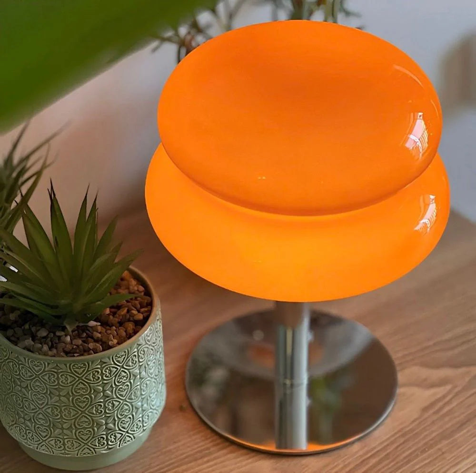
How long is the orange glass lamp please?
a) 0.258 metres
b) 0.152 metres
a

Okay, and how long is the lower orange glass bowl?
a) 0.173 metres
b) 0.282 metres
a

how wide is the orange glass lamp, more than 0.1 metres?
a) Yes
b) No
a

